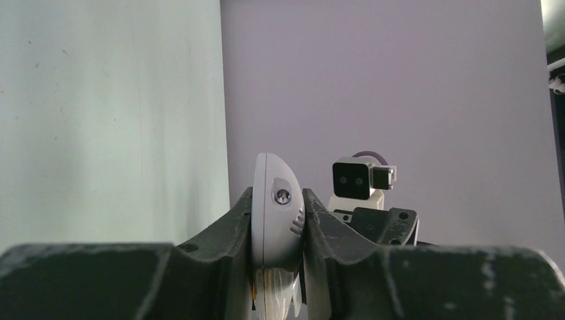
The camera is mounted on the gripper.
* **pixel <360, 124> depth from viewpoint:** 0.836 m
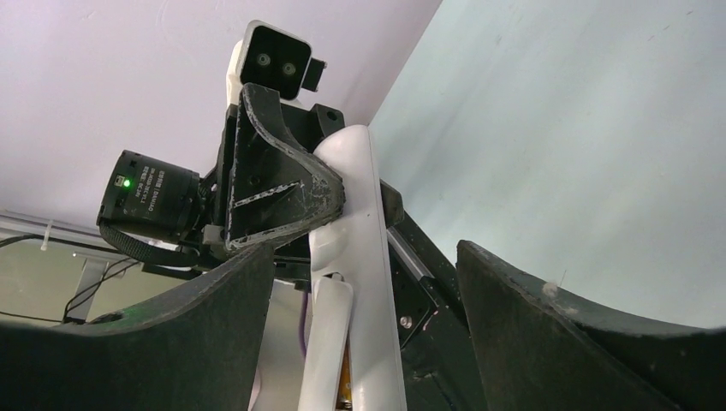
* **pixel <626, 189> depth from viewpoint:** 0.286 m
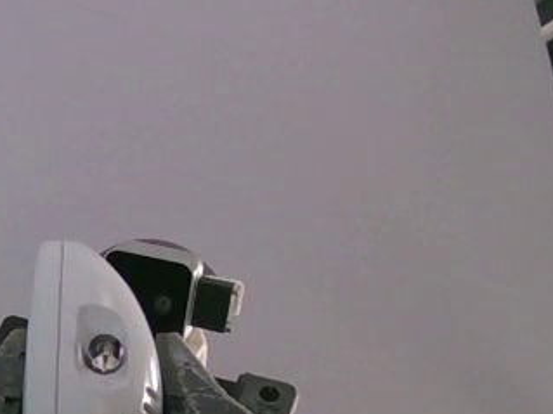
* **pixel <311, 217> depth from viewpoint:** 0.926 m
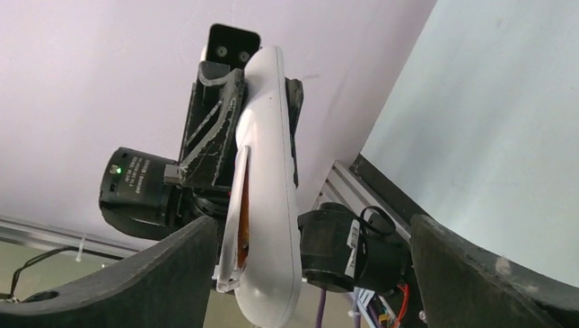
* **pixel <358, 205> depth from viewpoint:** 0.614 m
